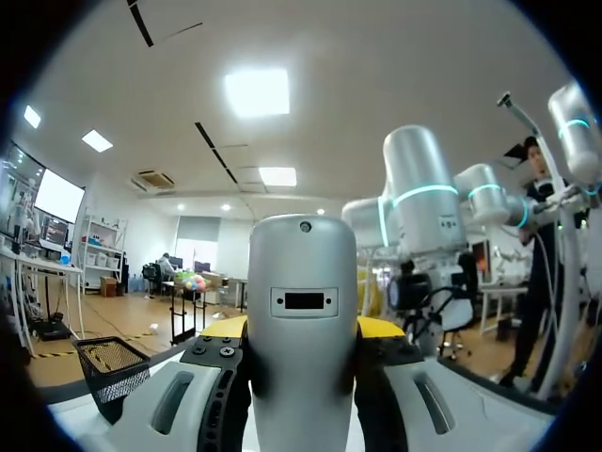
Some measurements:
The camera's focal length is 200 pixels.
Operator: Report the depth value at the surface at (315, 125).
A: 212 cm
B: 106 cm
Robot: A
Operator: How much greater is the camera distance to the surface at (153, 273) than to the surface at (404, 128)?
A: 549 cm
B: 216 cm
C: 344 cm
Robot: C
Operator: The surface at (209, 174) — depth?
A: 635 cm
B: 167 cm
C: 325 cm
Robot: C
